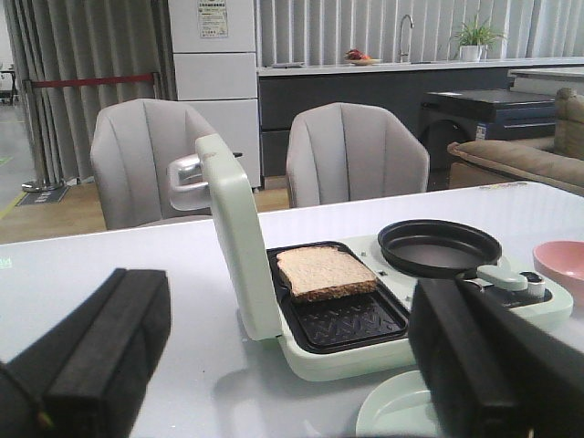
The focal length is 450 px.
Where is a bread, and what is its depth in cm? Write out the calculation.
Location: (317, 273)
Endpoints: (282, 278), (364, 265)
Size in pixels = √((364 - 282)² + (278 - 265)²) = 83 px
Real size ≈ 10.6 cm
Depth = focal length · real size / size in pixels = 450 · 10.6 / 83 = 57.5 cm
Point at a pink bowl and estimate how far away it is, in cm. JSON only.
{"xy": [558, 259], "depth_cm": 67.0}
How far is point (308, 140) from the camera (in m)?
1.456
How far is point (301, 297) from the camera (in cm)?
51.2
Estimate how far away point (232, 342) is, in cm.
54.7
